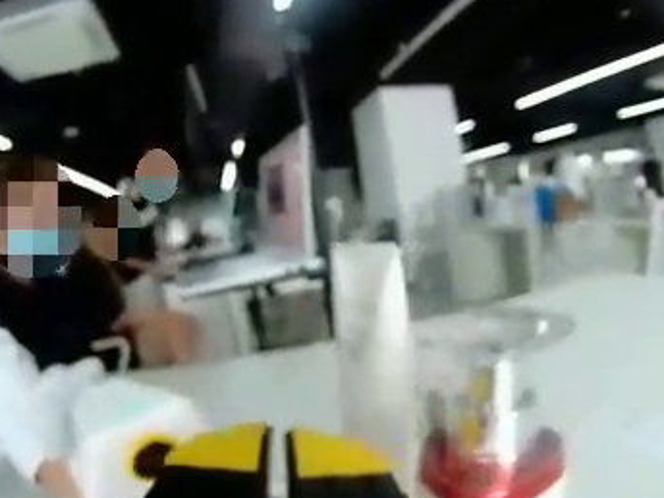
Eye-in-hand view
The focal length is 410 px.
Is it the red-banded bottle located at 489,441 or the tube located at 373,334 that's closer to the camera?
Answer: The red-banded bottle.
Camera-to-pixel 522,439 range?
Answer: ~0.098 meters.
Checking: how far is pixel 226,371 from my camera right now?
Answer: ~0.584 meters.
